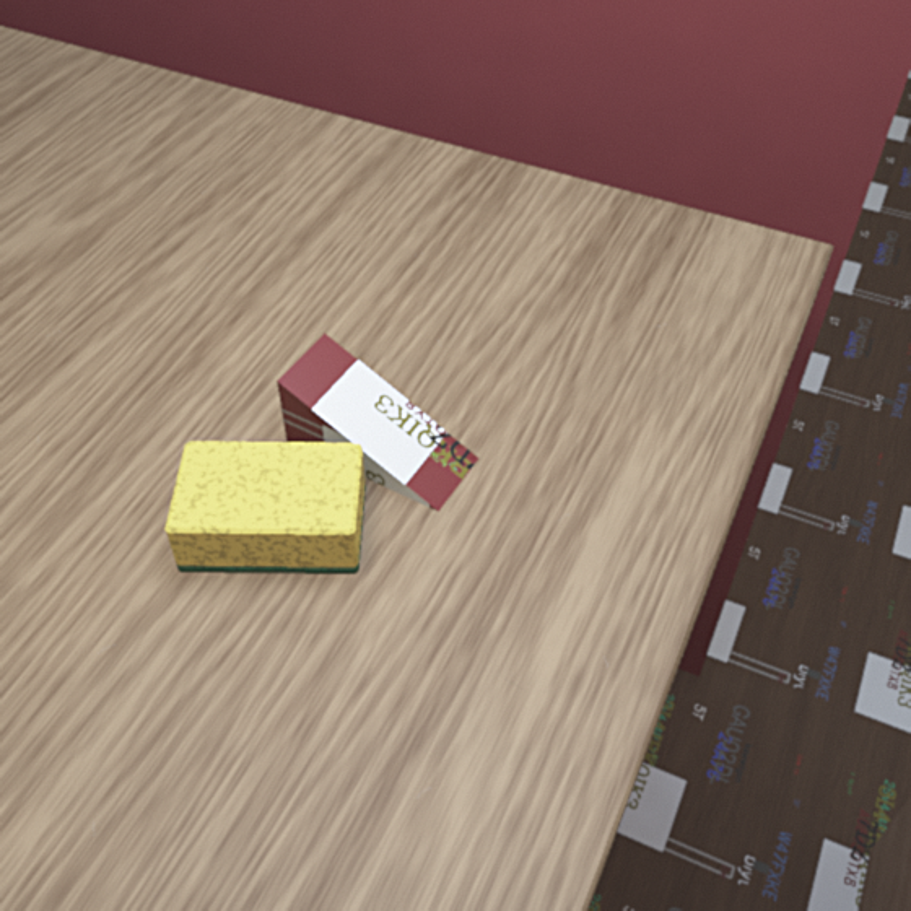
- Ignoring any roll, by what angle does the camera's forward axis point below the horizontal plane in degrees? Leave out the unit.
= 48
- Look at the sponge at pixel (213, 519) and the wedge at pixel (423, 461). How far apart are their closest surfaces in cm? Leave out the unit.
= 0.6
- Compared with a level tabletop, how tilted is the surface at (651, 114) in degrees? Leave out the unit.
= 90
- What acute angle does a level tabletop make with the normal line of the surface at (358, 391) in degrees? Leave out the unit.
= 64
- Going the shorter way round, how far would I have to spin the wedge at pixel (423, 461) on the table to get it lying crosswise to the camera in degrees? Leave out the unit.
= 30
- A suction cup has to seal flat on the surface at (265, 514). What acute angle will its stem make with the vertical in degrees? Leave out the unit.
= 0
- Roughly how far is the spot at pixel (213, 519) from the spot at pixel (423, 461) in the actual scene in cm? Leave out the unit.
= 13.7
